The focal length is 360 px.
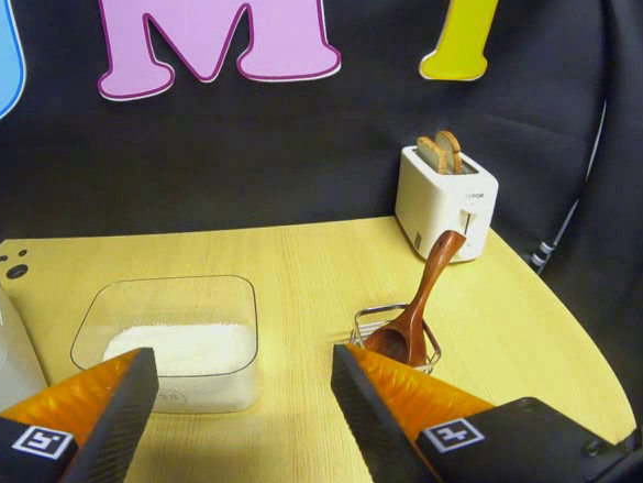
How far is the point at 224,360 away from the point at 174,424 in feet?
0.364

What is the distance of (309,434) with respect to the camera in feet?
1.124

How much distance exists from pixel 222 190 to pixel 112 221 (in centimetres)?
23.5

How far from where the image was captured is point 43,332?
0.409 meters

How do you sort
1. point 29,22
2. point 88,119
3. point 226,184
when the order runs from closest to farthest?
1. point 29,22
2. point 88,119
3. point 226,184

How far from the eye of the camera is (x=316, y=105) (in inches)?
20.65

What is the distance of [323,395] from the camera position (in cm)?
39.0

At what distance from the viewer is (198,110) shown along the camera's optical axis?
464mm

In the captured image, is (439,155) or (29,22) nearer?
(29,22)

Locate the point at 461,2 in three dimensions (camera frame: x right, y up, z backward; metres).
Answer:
(0.270, 0.422, -0.430)

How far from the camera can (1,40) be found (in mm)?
251

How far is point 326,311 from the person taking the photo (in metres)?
0.517

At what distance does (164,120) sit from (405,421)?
1.701 ft

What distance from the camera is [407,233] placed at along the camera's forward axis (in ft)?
2.241

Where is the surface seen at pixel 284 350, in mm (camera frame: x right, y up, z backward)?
(-43, -164, -450)

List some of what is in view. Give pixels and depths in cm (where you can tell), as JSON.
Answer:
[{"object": "wooden spoon", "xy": [421, 297], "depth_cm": 36.4}, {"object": "wooden table", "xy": [295, 480]}, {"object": "white toaster", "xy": [446, 202], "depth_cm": 53.8}, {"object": "wire chopstick holder", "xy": [364, 332]}]

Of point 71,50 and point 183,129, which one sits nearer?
point 71,50

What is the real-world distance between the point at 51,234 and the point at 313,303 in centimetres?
56.4
